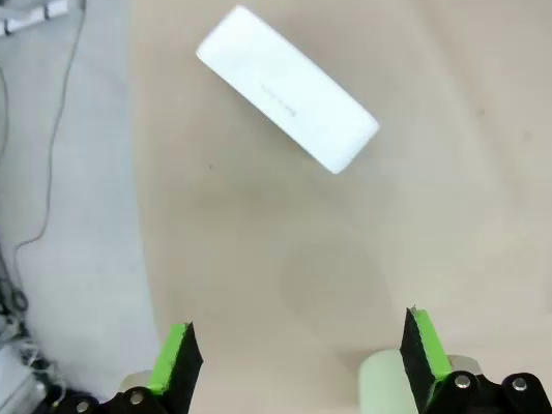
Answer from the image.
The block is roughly 5 cm across.
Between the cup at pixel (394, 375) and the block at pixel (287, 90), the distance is 28 cm.
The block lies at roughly 24 cm from the camera.
